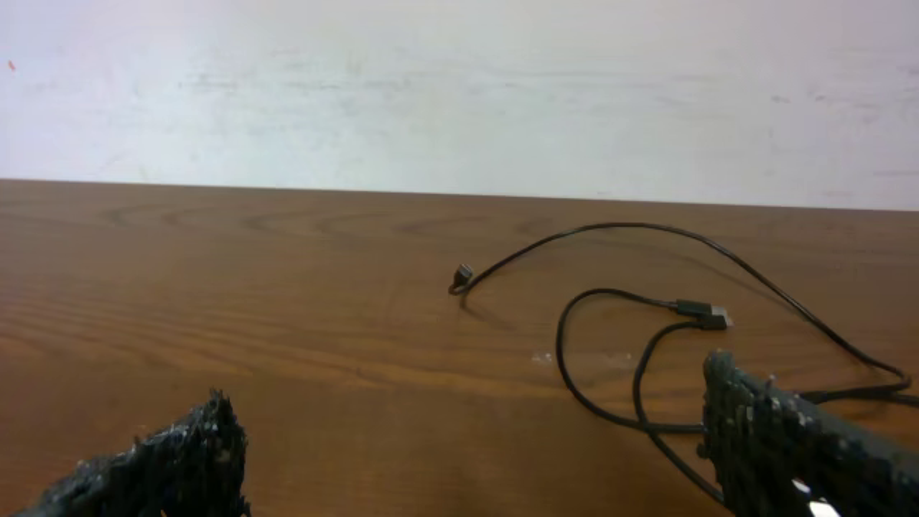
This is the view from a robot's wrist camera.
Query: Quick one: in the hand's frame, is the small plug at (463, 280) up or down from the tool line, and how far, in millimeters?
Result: 134 millimeters down.
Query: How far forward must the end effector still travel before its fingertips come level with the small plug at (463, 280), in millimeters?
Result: Around 323 millimeters.
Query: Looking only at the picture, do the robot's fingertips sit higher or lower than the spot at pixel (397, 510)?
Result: Higher.
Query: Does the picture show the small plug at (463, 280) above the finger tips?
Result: Yes.
